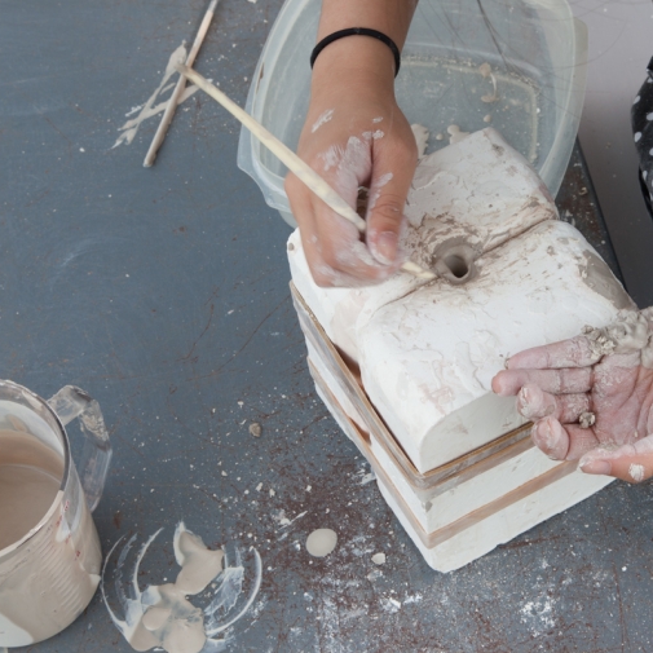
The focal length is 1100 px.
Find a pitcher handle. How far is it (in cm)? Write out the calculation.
Pixel: (93, 437)
Edges: (71, 385), (95, 510)
Span in pixels = sqrt((95 - 71)^2 + (510 - 385)^2) = 127 px
Actual span ≈ 8.8 cm
Depth = focal length * actual span / span in pixels = 1100 * 8.8 / 127 = 76.2 cm
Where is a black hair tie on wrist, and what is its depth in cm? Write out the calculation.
Pixel: (356, 32)
Edges: (314, 45), (395, 43)
Span in pixels = sqrt((395 - 314)^2 + (45 - 43)^2) = 81 px
Actual span ≈ 5.4 cm
Depth = focal length * actual span / span in pixels = 1100 * 5.4 / 81 = 73.3 cm
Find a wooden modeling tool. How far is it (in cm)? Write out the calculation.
Pixel: (294, 162)
Edges: (180, 66), (433, 278)
Span in pixels = sqrt((433 - 180)^2 + (278 - 66)^2) = 330 px
Actual span ≈ 18.3 cm
Depth = focal length * actual span / span in pixels = 1100 * 18.3 / 330 = 61.0 cm
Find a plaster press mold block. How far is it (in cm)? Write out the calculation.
Pixel: (458, 351)
Edges: (435, 564), (485, 129)
Span in pixels = sqrt((485 - 435)^2 + (564 - 129)^2) = 438 px
Actual span ≈ 26.8 cm
Depth = focal length * actual span / span in pixels = 1100 * 26.8 / 438 = 67.3 cm
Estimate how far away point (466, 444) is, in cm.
65.4
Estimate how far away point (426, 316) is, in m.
0.66
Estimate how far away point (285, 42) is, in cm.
92.9
